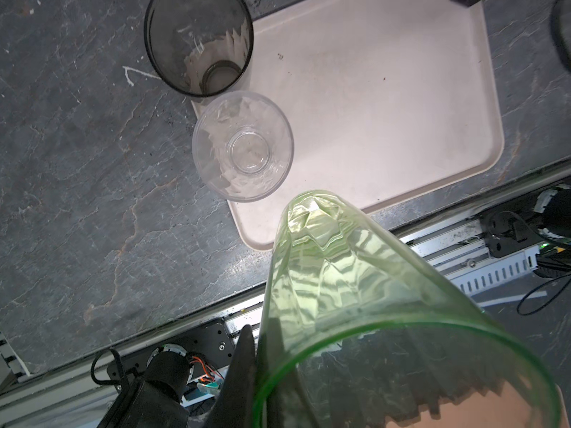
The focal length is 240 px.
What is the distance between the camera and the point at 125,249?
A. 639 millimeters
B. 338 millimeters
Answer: B
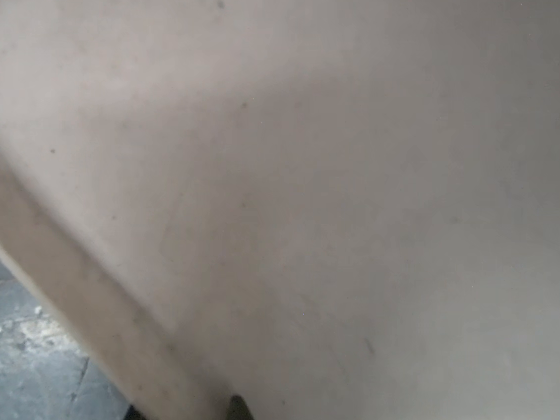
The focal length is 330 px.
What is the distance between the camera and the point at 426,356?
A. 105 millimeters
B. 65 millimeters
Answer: A
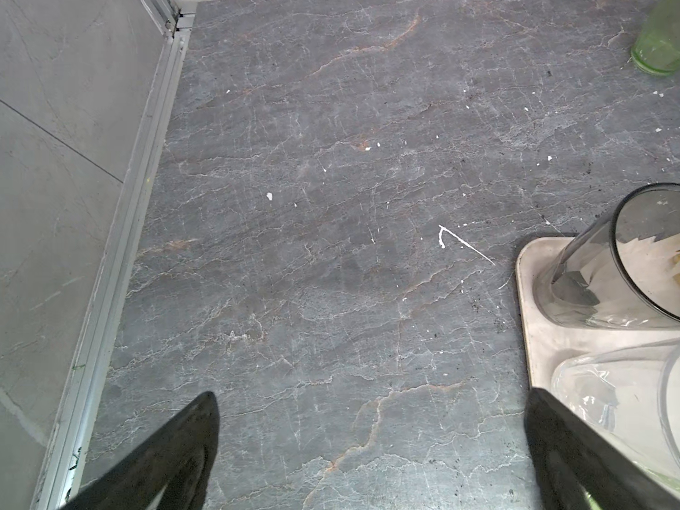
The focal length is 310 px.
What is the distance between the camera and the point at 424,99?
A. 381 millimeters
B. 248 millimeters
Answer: A
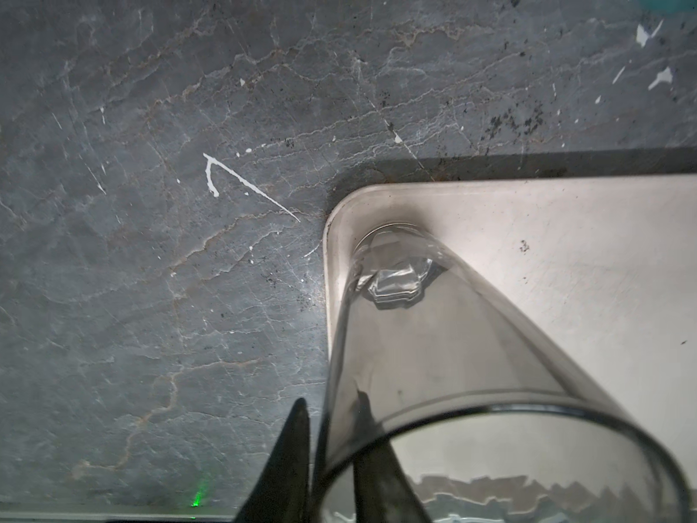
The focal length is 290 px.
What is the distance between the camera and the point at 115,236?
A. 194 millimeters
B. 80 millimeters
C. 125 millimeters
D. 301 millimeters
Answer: A
